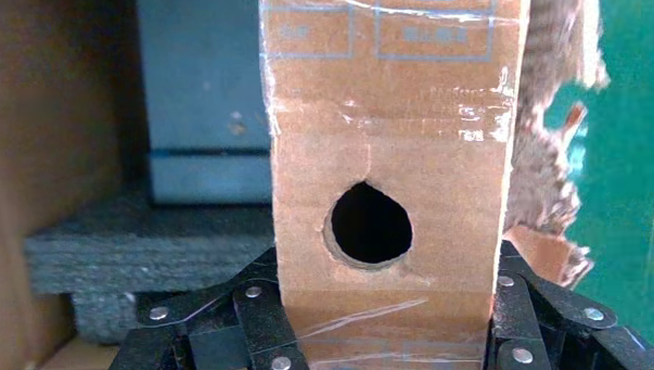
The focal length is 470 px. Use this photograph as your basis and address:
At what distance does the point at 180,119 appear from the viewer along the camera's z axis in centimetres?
37.5

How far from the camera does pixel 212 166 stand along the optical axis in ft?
1.210

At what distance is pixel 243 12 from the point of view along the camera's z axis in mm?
362

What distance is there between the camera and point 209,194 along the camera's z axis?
37.4cm

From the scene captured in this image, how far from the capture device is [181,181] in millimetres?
372
